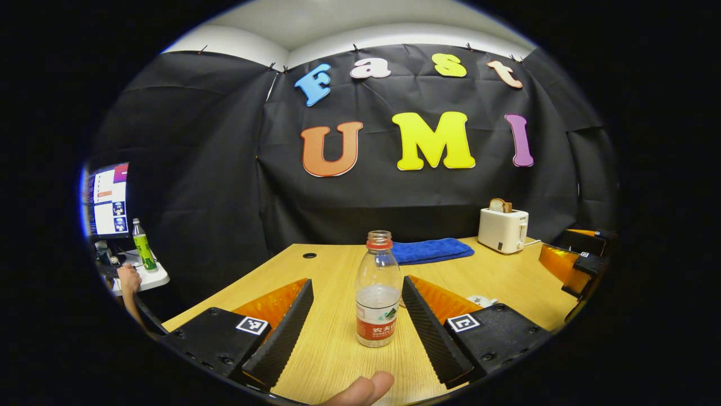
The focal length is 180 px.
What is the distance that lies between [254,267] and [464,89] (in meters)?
1.463

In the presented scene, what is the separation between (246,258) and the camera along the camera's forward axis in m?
0.689

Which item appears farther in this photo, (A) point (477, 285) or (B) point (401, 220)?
(B) point (401, 220)

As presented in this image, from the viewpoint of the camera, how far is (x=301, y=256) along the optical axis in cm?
61.1

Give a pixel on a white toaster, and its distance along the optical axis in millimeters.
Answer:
[503, 229], 459 millimeters

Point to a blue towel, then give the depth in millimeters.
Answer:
(430,250), 547 millimeters

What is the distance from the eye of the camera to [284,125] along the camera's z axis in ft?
2.583

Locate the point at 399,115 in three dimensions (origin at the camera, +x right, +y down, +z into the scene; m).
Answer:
(0.170, -0.448, 0.673)

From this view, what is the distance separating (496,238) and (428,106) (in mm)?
675

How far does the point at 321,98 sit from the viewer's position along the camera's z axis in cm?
77.3

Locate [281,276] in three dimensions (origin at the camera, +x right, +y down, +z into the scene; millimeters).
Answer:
(-219, 223, 440)

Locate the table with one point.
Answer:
(332,361)

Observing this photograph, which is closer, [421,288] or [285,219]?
[421,288]

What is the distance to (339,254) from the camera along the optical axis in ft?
2.083

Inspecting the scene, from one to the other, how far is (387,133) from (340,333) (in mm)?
766

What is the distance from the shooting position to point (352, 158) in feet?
2.410

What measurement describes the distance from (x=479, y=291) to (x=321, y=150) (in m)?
0.815

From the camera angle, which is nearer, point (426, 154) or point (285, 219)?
point (426, 154)

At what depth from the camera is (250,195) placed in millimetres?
742

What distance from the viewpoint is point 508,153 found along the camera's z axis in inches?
22.35
